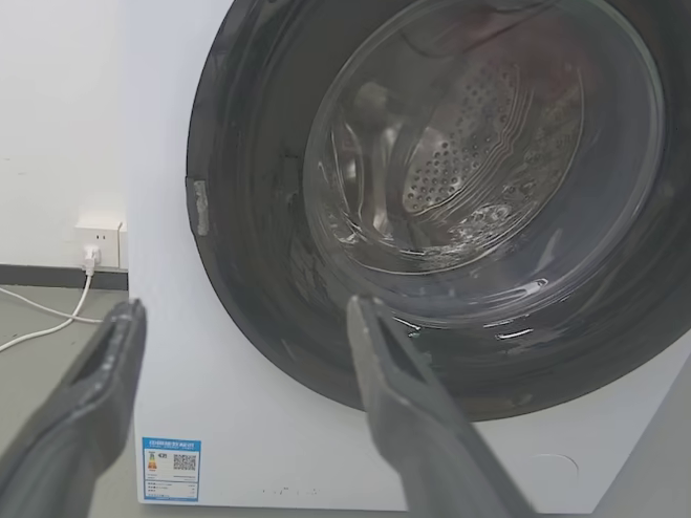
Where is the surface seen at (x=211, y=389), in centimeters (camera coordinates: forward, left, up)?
(54.4, 14.7, -14.3)

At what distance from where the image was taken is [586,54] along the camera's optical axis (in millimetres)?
456

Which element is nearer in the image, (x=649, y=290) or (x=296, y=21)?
(x=296, y=21)

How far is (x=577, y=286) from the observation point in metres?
0.531

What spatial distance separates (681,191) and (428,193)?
0.209 metres

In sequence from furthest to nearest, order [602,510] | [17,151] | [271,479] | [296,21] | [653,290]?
[17,151] > [602,510] > [271,479] > [653,290] > [296,21]

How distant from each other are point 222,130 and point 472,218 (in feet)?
0.889

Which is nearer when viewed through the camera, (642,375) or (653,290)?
(653,290)

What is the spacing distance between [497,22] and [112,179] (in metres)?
0.868

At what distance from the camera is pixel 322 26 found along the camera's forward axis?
1.275ft

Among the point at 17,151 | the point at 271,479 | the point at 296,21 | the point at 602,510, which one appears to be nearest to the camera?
the point at 296,21

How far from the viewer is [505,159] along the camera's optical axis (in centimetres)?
52.0

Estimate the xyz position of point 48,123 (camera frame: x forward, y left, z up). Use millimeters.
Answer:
(968, 598, 278)

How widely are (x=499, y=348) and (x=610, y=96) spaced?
0.245 m

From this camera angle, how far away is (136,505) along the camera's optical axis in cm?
65.4

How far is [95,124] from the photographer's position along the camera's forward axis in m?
0.988

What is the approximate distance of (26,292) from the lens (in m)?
1.094

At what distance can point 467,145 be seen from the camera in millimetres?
507

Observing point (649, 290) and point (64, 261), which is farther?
point (64, 261)

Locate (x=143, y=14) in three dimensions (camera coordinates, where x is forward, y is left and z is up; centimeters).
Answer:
(36.9, 15.0, 18.3)

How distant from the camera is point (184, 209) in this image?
44.2 cm

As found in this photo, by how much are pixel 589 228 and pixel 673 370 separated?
0.242m

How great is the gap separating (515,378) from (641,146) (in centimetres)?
23.9
